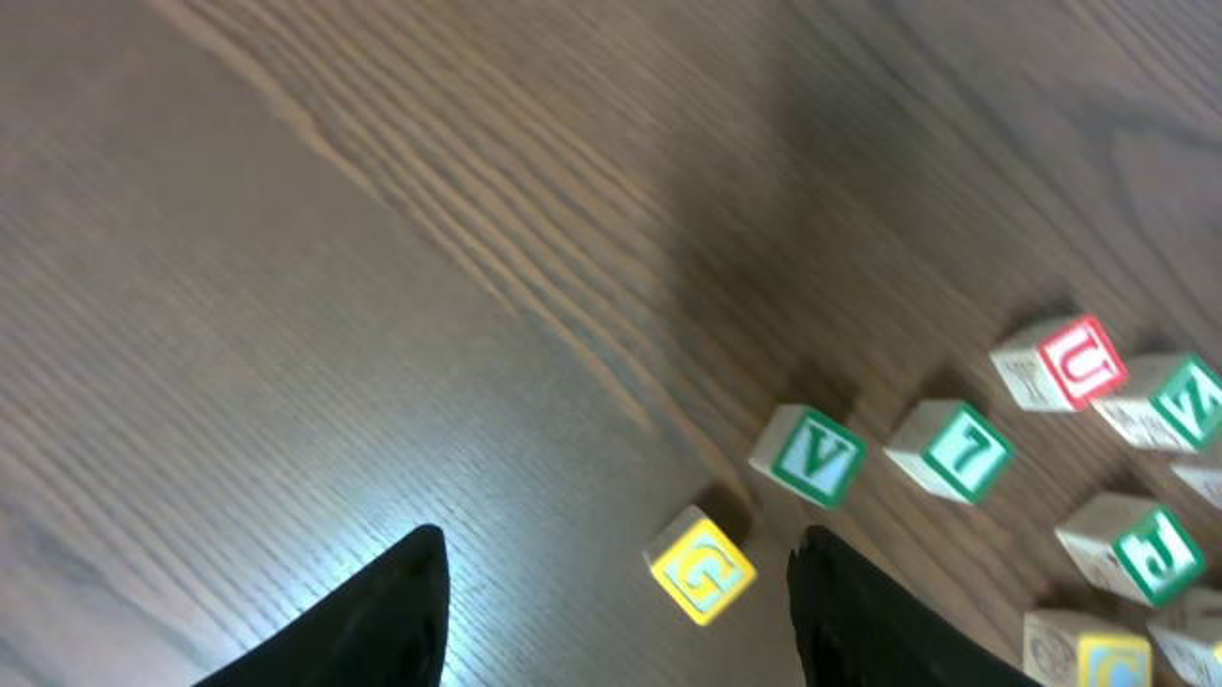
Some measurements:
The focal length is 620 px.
Q1. If the photo were rotated 90 degrees clockwise, which would be further right: the yellow cube at pixel column 701, row 569 or the green-edged cube at pixel column 808, row 455?
A1. the green-edged cube

Q2. For the quickest grab of the green-edged cube at pixel column 808, row 455, should the gripper parked at the left or right edge of the picture be used?
A2. right

